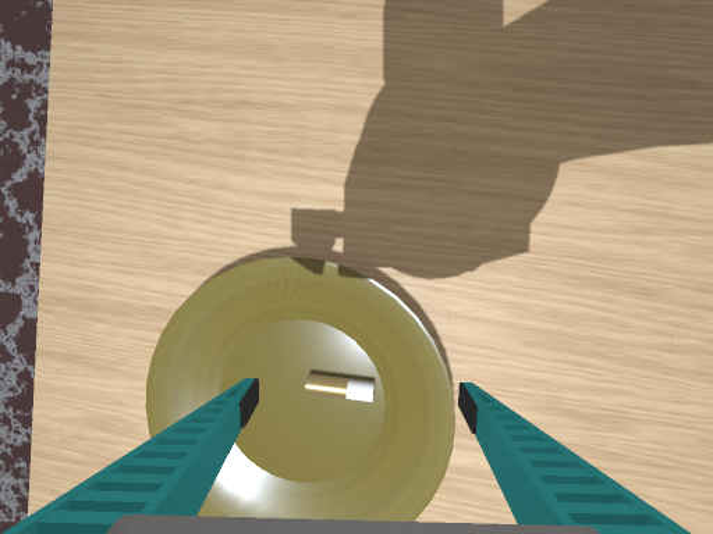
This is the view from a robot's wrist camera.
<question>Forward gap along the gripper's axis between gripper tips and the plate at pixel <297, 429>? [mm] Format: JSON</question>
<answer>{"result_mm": 132}</answer>
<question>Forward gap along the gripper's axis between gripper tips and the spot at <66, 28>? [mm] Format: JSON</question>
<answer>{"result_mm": 174}</answer>
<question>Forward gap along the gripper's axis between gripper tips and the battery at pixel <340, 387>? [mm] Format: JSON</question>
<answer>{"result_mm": 118}</answer>
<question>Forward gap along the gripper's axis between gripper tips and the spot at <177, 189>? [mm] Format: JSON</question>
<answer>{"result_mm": 158}</answer>
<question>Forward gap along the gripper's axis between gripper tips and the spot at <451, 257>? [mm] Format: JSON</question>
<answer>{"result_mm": 135}</answer>
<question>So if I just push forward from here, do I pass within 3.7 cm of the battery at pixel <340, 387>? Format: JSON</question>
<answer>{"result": false}</answer>
